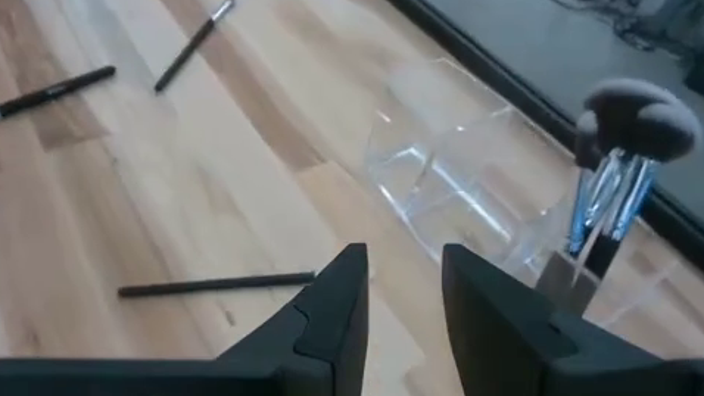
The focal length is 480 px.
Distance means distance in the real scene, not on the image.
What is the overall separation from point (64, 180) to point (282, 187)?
132mm

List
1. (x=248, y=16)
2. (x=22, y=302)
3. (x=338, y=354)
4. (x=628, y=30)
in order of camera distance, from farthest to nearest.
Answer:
(x=628, y=30) > (x=248, y=16) > (x=22, y=302) > (x=338, y=354)

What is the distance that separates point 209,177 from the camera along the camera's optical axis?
0.315 meters

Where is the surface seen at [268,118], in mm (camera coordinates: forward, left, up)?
(360, 63, 60)

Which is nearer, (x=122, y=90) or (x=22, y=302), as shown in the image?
(x=22, y=302)

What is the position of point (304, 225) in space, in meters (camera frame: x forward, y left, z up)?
(0.306, 0.030, -0.017)

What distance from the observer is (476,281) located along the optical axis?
0.274ft

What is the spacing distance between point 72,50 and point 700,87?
2.737 meters

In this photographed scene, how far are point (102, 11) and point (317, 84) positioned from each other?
195mm

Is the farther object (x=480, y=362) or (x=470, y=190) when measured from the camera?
(x=470, y=190)

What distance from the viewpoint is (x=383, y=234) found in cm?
31.4

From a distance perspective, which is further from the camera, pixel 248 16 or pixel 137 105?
pixel 248 16

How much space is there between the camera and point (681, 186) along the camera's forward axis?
5.855 ft

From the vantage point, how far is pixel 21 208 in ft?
0.898

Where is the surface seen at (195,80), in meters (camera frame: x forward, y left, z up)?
(0.372, 0.122, 0.092)

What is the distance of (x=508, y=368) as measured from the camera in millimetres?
70

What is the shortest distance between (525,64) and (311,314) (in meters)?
2.291

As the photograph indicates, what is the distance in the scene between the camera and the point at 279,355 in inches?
2.37

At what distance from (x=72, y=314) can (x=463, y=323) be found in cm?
22.5

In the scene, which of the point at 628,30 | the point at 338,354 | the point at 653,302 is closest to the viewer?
the point at 338,354

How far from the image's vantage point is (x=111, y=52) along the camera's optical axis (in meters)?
0.372

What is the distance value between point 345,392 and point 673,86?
2778mm

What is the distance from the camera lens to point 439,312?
28.6 centimetres
